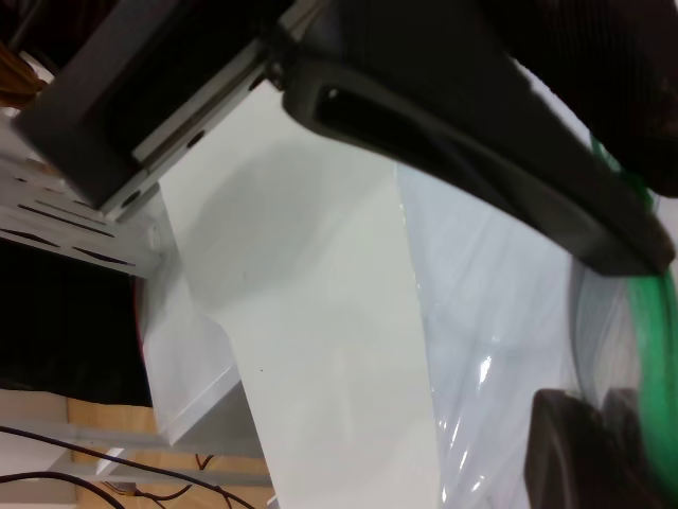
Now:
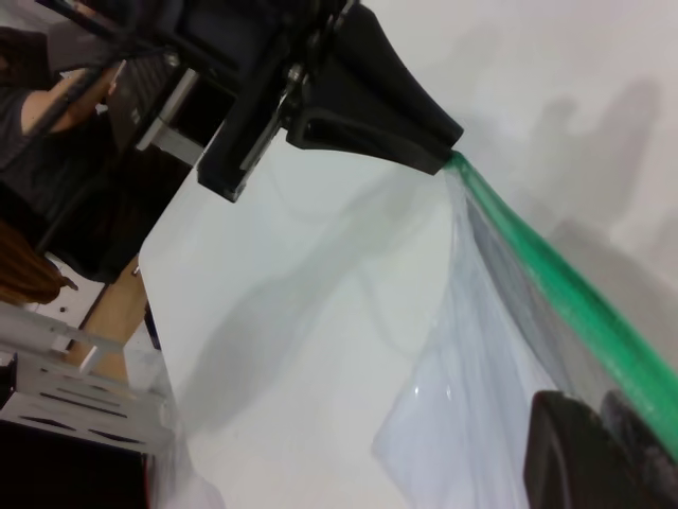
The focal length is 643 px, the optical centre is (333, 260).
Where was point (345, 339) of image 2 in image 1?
[388, 176]
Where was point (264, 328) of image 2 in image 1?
[281, 154]
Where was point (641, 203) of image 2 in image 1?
out of view
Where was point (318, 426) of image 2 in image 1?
[347, 276]
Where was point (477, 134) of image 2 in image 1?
out of view
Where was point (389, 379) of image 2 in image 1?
[444, 228]
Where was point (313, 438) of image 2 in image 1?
[340, 288]
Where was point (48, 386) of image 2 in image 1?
[27, 199]
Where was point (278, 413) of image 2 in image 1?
[296, 255]
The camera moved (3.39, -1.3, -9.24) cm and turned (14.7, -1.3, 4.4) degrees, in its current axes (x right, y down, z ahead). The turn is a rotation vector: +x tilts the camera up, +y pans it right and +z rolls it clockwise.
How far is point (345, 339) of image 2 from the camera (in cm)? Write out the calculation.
In image 1: (388, 176)
Lens distortion: small
With the camera's turn undone = (388, 176) rotated by (-14.7, 1.3, -4.4) degrees = (402, 337)
Disparity in x = 402 - 345 = 57 px
Pixels from centre = 402 - 333 = 69 px
Depth = (focal length × move right - pixels from centre × move ahead) / disparity = (643 × 3.39 - 69 × (-9.24)) / 57 = (2179.77 - (-637.56)) / 57 = 2817.33 / 57 = 49.4 cm
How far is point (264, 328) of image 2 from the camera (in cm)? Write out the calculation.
In image 1: (281, 154)
Lens distortion: small
With the camera's turn undone = (281, 154) rotated by (-14.7, 1.3, -4.4) degrees = (295, 324)
Disparity in x = 295 - 264 = 31 px
Pixels from centre = 295 - 333 = -38 px
Depth = (focal length × move right - pixels from centre × move ahead) / disparity = (643 × 3.39 - (-38) × (-9.24)) / 31 = (2179.77 - 351.12) / 31 = 1828.65 / 31 = 59.0 cm
